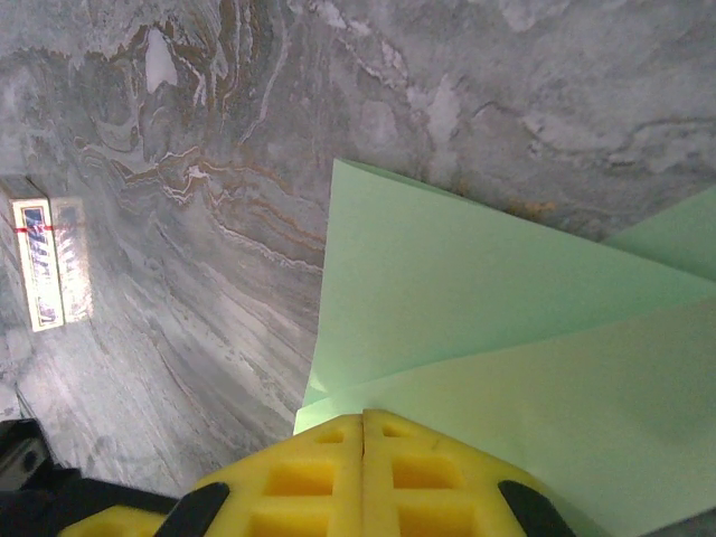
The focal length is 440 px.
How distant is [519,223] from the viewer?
0.063m

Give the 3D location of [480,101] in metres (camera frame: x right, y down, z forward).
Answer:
(0.018, -0.025, 0.065)

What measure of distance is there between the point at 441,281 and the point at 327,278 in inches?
1.15

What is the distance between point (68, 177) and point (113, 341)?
0.088 metres

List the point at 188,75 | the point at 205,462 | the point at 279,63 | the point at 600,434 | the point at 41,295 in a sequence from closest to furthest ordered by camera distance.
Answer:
1. the point at 600,434
2. the point at 279,63
3. the point at 188,75
4. the point at 205,462
5. the point at 41,295

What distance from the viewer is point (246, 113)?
0.106 m

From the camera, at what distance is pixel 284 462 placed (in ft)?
0.233

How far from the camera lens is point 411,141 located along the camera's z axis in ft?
0.246

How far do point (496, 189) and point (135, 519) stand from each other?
119mm

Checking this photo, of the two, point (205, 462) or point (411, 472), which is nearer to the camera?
point (411, 472)

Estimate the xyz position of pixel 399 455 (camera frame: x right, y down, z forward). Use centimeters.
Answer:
(0.7, 3.1, 7.2)

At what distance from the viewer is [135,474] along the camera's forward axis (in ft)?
0.790

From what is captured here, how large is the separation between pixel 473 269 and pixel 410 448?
3.2 centimetres

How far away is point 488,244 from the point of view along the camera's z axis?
0.221 feet

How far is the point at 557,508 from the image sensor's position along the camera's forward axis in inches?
2.68

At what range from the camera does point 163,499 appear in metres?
0.119

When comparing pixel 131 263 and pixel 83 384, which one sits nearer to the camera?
pixel 131 263
